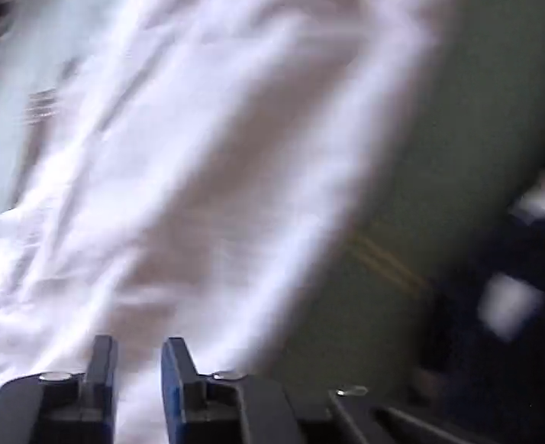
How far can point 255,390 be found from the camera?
102 millimetres

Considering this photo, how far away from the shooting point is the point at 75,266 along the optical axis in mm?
296

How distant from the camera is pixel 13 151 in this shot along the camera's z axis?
44.6 centimetres

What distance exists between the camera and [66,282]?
298 mm

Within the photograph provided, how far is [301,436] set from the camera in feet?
0.271

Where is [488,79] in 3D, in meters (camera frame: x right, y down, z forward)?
(0.081, -0.050, 0.193)

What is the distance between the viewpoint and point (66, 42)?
454mm

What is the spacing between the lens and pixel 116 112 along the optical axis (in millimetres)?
331

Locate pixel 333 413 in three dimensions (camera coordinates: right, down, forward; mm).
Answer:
(11, 32, 93)

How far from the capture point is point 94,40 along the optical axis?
41.3cm

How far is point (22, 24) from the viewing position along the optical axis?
56.9 centimetres

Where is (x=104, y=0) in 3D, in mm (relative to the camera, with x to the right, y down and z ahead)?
(-133, -186, 434)
